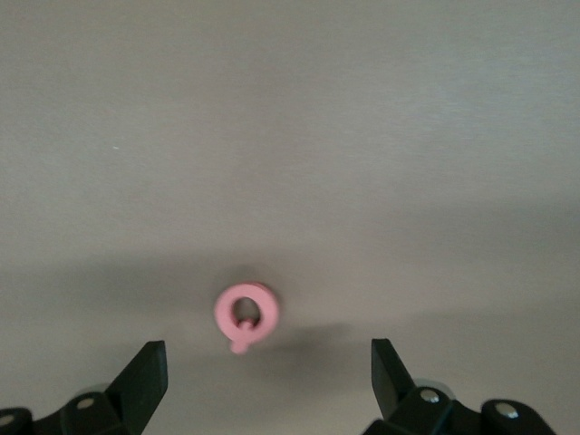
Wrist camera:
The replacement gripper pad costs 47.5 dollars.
Along the viewing direction, how far away is the red letter seen at 245,313 in mm? Just the number.
197
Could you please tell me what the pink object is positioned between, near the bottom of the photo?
The two black gripper fingers
Looking at this photo, what's the depth of the spot at 188,108 in mm? Just the number.
191
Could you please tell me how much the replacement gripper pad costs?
The replacement gripper pad costs 47.5 dollars.
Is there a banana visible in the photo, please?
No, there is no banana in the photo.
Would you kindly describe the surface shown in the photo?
A plain, greyish surface
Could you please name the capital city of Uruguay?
Montevideo
